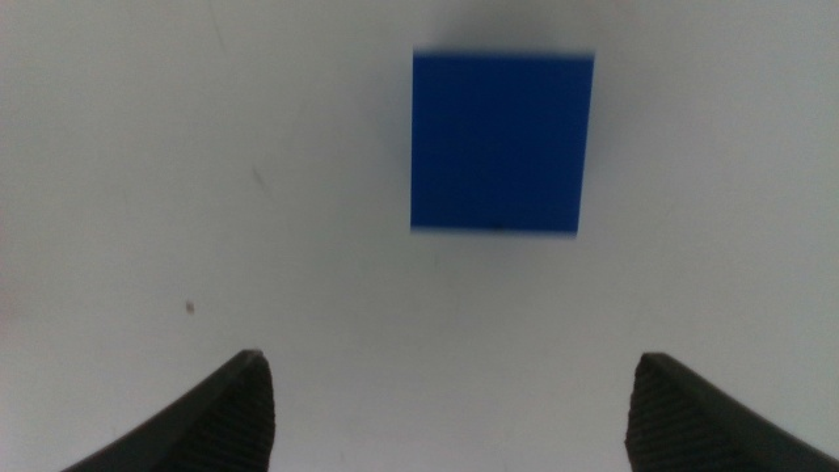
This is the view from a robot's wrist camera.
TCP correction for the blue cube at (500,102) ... 0.7 inches to the right and 2.0 inches up.
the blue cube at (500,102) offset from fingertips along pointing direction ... 2.8 inches.
